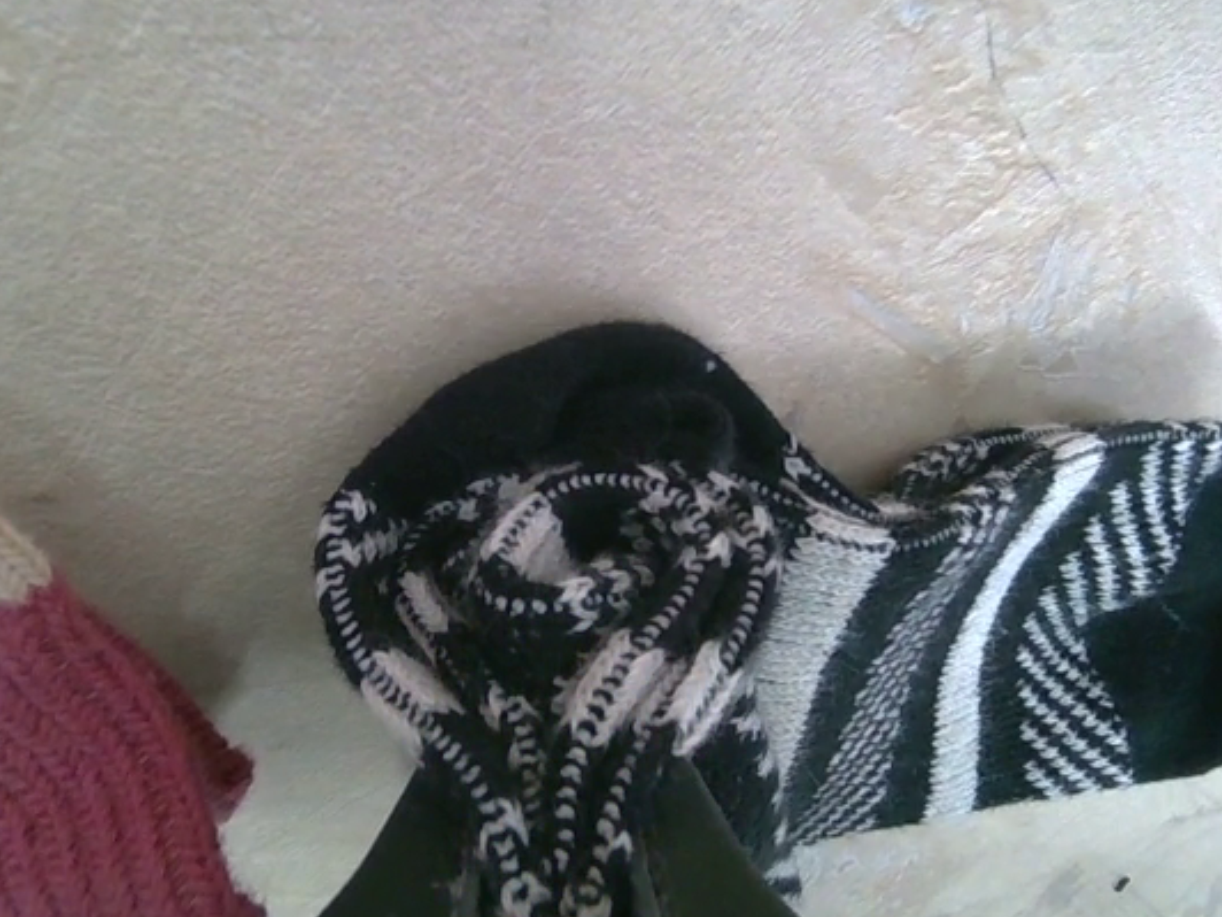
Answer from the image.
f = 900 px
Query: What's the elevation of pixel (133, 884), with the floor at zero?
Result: 2.2 cm
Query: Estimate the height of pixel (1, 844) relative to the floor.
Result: 1.5 cm
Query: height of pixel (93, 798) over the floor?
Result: 1.7 cm
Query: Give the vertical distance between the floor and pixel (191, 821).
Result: 2.1 cm
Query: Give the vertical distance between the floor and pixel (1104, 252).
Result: 0.0 cm
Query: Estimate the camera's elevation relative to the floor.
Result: 8.2 cm
